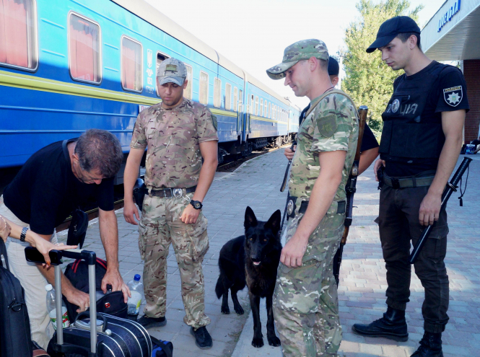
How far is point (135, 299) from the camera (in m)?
2.529
